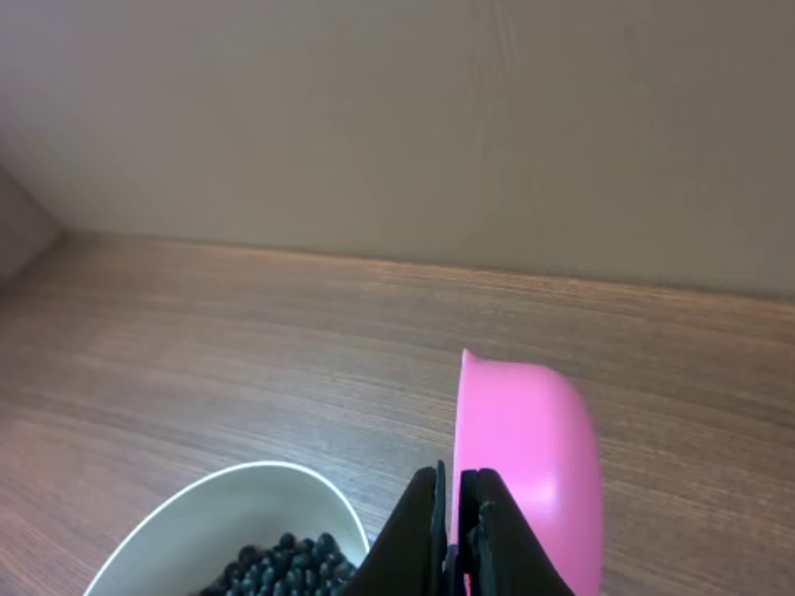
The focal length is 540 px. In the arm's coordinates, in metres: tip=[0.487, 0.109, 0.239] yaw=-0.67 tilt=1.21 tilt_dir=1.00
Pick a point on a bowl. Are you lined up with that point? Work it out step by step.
Bowl: at (260, 499)
Going straight down, the gripper lands: below the picture
Offset right in the picture ~ -0.168 m
Offset up in the picture ~ 0.090 m
Picture right, in the arm's axes = (cos(yaw), sin(yaw)) = (cos(-0.67), sin(-0.67)) = (0.784, -0.621)
Picture up, in the arm's axes = (-sin(yaw), cos(yaw)) = (0.621, 0.784)
Move = offset right * picture right + offset up * picture up = -0.168 * (0.784, -0.621) + 0.090 * (0.621, 0.784) = (-0.076, 0.175) m
Target = tip + move = (0.487, 0.109) + (-0.076, 0.175) = (0.411, 0.284) m
Distance to move = sqrt((-0.076)**2 + 0.175**2) = 0.191 m
Lined up (within 0.02 m)? 0.191 >= 0.02, so no
